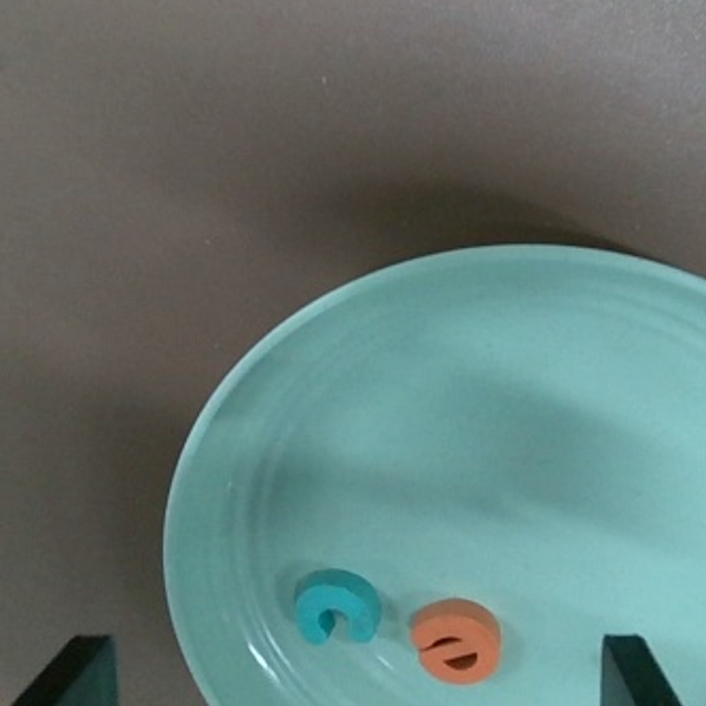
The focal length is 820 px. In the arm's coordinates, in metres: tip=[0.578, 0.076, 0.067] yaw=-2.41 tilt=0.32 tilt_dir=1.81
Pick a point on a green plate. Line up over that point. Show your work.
Green plate: pixel (573, 439)
Where the gripper would land: (415, 472)
Error right in the image ≈ 0.043 m
Error up in the image ≈ 0.012 m
Image right, in the arm's axes = (cos(yaw), sin(yaw)) = (cos(-2.41), sin(-2.41)) = (-0.744, -0.668)
Image up, in the arm's axes = (-sin(yaw), cos(yaw)) = (0.668, -0.744)
Move = error right × image right + error up × image up = 0.043 × (-0.744, -0.668) + 0.012 × (0.668, -0.744) = (-0.024, -0.038) m
Target = tip + move = (0.578, 0.076) + (-0.024, -0.038) = (0.554, 0.038) m
Distance to move = √((-0.024)² + (-0.038)²) = 0.045 m
Lined up to begin with (within 0.02 m)? 0.045 ≥ 0.02, so no
